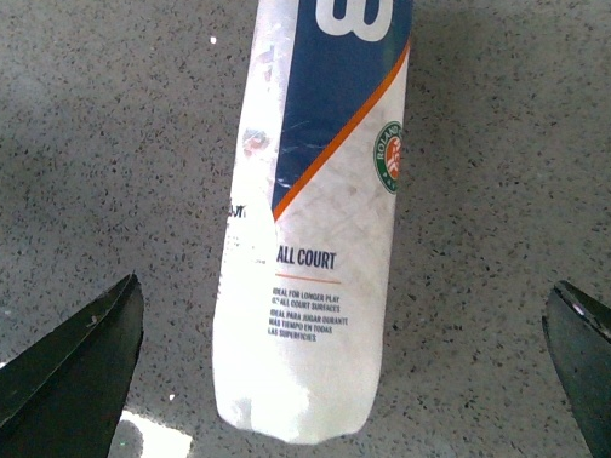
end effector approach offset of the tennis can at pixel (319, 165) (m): 0.09
